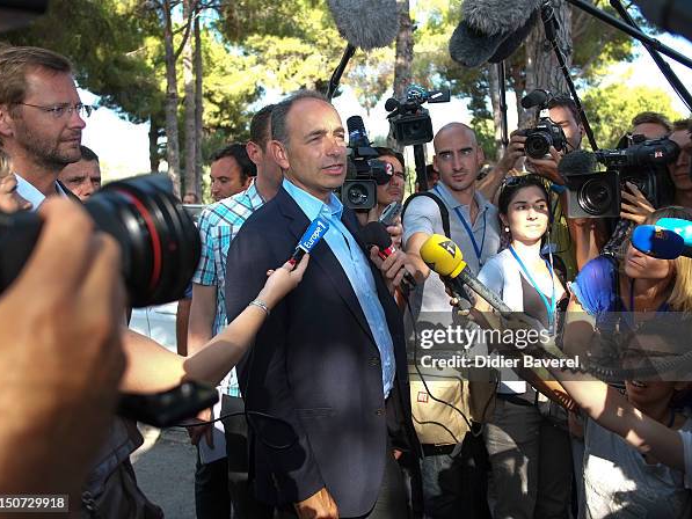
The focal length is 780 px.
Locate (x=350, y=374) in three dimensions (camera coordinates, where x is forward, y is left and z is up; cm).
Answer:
(257, -2, -38)

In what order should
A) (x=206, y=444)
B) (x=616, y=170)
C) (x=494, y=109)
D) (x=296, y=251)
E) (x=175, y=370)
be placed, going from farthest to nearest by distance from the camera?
(x=494, y=109) > (x=206, y=444) > (x=616, y=170) > (x=296, y=251) > (x=175, y=370)

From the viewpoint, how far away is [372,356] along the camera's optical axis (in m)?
2.63

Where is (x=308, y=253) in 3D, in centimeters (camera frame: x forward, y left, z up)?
(251, 12, 2)

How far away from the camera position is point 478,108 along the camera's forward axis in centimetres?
3041

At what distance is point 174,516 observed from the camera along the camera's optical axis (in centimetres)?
443

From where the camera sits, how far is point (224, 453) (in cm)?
370

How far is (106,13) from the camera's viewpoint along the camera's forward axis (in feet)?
53.7

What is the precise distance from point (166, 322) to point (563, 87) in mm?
3911

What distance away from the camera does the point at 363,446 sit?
2578mm

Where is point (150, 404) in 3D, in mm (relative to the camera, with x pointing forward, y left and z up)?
(952, 241, -179)

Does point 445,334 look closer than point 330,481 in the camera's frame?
No

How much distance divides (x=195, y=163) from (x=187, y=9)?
3.90 metres

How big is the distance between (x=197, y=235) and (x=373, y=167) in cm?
252

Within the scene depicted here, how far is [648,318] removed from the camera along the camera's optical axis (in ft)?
9.34

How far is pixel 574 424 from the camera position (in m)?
3.40

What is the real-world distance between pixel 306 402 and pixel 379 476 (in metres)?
0.36

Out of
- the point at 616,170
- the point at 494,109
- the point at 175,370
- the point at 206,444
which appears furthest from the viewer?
the point at 494,109

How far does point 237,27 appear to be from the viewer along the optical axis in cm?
1921

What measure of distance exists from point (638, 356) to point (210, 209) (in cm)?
199

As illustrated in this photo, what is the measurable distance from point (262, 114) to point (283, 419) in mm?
1916

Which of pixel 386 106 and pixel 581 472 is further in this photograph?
pixel 386 106

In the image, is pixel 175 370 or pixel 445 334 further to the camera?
pixel 445 334
